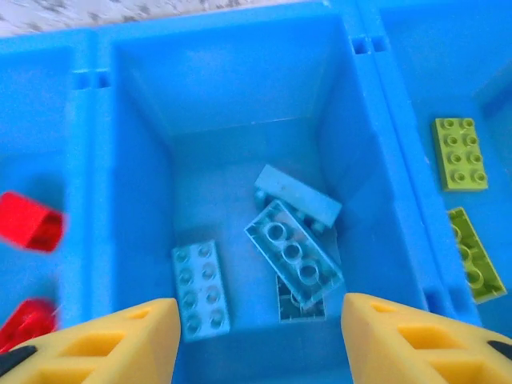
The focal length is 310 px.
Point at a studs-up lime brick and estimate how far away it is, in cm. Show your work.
Position in the image: (458, 148)
Endpoints: (452, 119), (466, 190)
Span in pixels = sqrt((466 - 452)^2 + (190 - 119)^2) = 72 px
Physical span: about 6.2 cm
Distance = focal length * physical span / span in pixels = 310 * 6.2 / 72 = 26.7 cm
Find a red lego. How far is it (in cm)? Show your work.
Position in the image: (30, 226)
Endpoints: (18, 245), (36, 202)
Span in pixels = sqrt((36 - 18)^2 + (245 - 202)^2) = 47 px
Physical span: about 3.3 cm
Distance = focal length * physical span / span in pixels = 310 * 3.3 / 47 = 21.8 cm
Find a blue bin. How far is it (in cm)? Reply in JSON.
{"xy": [445, 67], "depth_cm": 23.2}
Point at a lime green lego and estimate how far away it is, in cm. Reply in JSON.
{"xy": [486, 284], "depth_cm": 21.5}
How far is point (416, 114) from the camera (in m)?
0.28
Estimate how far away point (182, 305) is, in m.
0.22
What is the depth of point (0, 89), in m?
0.19
